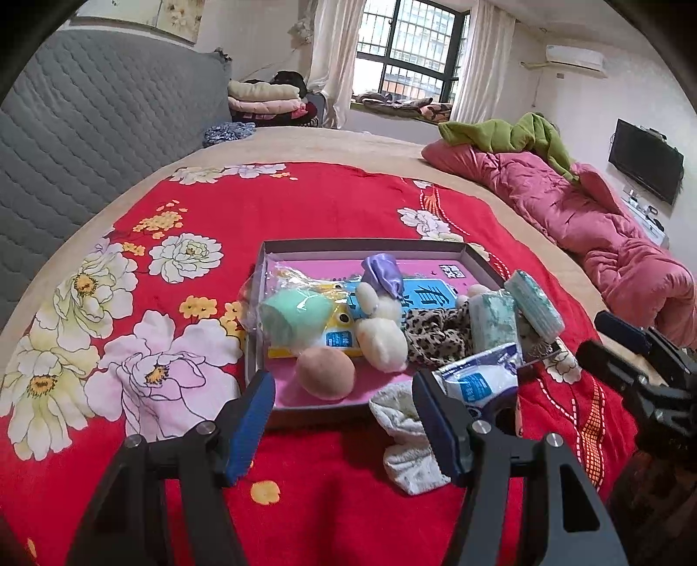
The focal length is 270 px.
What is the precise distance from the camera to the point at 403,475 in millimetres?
151

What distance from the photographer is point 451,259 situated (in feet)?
1.276

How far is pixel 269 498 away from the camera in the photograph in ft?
0.425

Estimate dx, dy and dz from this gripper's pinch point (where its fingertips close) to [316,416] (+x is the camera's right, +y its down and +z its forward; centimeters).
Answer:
(-1.9, 3.9, 3.5)

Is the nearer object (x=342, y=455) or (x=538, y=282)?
(x=342, y=455)

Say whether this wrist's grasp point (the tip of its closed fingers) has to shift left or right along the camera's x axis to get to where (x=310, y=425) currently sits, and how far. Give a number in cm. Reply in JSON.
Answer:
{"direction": "left", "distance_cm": 2.4}

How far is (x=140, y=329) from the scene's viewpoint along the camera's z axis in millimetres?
216

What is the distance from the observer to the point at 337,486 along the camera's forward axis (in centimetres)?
14.9

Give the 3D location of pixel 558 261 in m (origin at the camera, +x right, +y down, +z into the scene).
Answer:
(0.562, -0.115, 0.536)

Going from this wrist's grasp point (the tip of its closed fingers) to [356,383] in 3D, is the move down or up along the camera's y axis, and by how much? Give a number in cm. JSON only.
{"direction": "down", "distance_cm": 2.8}

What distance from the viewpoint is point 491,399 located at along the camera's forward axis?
0.155m

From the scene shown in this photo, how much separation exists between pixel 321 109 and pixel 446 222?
91.81 inches

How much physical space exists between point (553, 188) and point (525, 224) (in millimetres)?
250

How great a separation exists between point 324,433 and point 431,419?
0.354 ft

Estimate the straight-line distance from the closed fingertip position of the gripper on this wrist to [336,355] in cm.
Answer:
5.3

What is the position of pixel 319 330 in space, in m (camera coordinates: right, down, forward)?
(-0.020, 0.020, 0.203)

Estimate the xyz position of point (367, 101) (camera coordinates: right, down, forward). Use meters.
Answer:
(0.234, -2.193, 2.265)

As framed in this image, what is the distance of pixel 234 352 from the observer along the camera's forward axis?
214 mm

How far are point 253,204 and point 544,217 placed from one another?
864 millimetres

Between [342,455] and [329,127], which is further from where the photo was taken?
[329,127]

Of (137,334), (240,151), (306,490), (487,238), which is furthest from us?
(240,151)

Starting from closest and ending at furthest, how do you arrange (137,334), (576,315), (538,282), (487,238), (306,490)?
(306,490) < (137,334) < (576,315) < (538,282) < (487,238)

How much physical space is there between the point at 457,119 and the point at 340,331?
3.180 m

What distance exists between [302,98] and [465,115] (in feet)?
5.908

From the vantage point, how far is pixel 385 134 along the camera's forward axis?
2443 millimetres

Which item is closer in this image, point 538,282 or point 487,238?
point 538,282

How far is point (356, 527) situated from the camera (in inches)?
5.02
